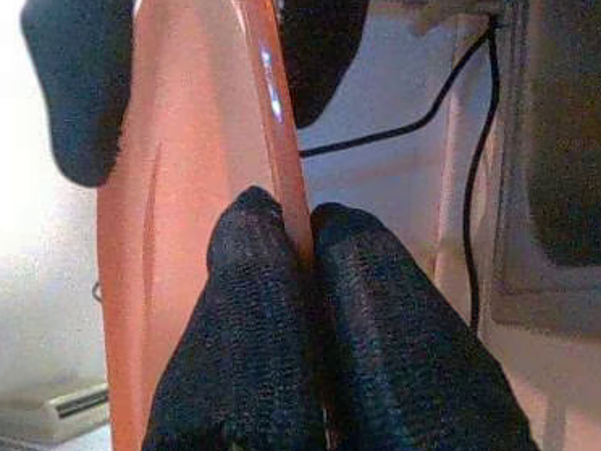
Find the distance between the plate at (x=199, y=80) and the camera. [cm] The z-distance from the camera to the plate at (x=199, y=80) is 16.5 cm.
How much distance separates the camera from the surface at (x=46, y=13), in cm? The distance from the camera to the surface at (x=46, y=13) is 13.3 cm.
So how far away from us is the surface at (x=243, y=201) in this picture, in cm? From where the picture was taken, the surface at (x=243, y=201) is about 9.3 cm away.
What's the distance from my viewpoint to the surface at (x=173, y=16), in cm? The surface at (x=173, y=16) lies at roughly 17.9 cm from the camera.
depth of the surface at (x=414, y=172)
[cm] The camera is separated from the surface at (x=414, y=172) by 57.5 cm.
